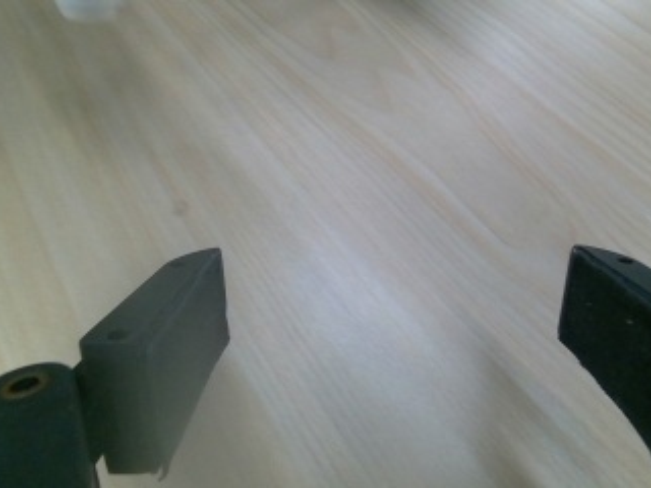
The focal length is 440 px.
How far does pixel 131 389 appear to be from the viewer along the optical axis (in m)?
0.063

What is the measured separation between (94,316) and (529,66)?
0.631 feet

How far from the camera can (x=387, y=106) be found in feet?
0.579

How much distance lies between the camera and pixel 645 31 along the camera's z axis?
193 millimetres

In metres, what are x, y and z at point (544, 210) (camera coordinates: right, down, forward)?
(0.076, -0.012, 0.148)

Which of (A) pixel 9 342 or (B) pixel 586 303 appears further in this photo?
(A) pixel 9 342

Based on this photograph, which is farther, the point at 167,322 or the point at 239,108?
the point at 239,108

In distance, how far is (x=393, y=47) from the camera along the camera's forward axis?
0.194 meters

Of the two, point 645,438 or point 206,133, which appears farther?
point 206,133

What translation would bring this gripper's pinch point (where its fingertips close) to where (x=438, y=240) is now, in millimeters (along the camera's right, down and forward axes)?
(21, -7, 33)

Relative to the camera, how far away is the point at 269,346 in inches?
5.16

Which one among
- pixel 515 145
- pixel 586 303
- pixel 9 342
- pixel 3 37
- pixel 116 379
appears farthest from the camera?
pixel 3 37

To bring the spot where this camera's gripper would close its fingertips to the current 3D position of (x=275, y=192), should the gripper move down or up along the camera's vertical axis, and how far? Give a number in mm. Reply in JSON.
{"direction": "up", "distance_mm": 25}

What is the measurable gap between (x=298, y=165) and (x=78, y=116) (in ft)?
0.304

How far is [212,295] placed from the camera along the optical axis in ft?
0.287

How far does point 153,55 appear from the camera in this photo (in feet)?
0.654

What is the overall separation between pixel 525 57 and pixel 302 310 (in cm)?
14.8

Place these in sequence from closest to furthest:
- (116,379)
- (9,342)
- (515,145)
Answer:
(116,379) → (9,342) → (515,145)

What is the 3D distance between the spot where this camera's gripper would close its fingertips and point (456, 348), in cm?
3.6

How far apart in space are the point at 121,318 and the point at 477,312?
0.100 meters

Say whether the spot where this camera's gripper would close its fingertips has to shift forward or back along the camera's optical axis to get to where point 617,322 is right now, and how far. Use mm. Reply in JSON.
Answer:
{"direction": "back", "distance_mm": 38}

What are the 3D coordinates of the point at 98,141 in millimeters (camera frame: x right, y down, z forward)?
(-87, -39, 175)

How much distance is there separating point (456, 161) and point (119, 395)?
0.442 ft

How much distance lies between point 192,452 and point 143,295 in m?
0.063

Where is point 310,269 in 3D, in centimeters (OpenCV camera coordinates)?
(-0.5, 0.8, 14.3)

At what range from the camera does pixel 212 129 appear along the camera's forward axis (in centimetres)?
17.5

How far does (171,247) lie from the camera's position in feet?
0.491
